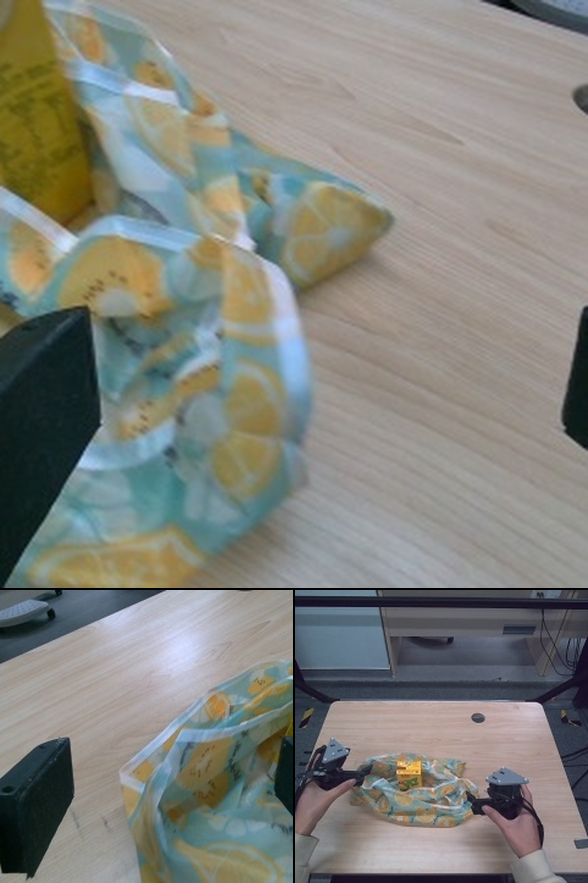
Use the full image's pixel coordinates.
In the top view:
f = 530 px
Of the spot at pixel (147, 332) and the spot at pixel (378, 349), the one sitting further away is the spot at pixel (378, 349).
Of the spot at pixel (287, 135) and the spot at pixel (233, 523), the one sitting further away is the spot at pixel (287, 135).
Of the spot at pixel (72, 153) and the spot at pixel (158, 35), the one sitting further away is the spot at pixel (158, 35).
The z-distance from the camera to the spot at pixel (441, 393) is 20.4 centimeters.
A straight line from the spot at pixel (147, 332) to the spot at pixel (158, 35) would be 26.2 centimeters long.
